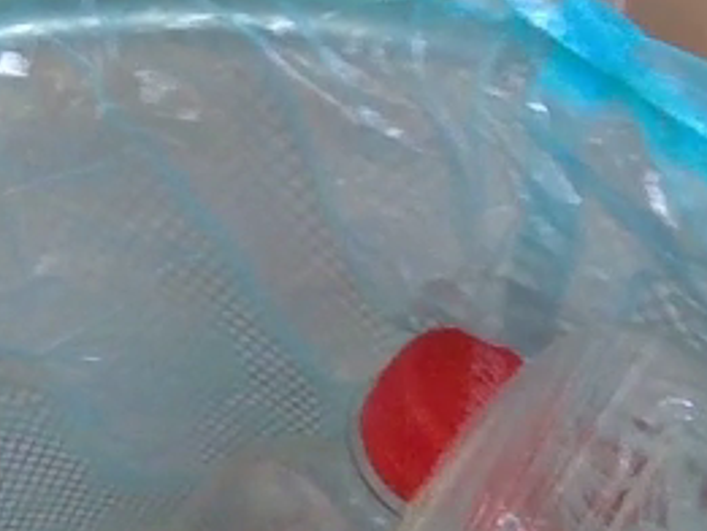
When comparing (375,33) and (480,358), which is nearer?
(375,33)

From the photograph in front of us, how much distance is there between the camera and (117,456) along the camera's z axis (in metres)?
0.20

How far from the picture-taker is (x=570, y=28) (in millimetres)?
132

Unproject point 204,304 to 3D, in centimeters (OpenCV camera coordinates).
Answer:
(-2.6, 0.7, 18.8)

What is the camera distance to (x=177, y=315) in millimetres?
189

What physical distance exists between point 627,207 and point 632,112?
14 mm

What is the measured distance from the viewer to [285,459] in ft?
0.64

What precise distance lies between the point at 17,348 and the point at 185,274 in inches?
1.30

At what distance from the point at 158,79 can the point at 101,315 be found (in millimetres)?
49

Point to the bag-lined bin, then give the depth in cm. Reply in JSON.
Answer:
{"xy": [266, 25], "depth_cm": 15.2}

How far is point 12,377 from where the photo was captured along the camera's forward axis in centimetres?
18.9

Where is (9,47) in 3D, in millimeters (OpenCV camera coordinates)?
(-50, -32, 153)

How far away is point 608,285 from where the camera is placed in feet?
0.50

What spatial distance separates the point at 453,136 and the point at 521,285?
0.094ft

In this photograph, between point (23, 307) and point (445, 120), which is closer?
point (445, 120)

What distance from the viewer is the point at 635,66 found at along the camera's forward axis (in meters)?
0.13

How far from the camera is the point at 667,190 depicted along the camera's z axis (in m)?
0.13
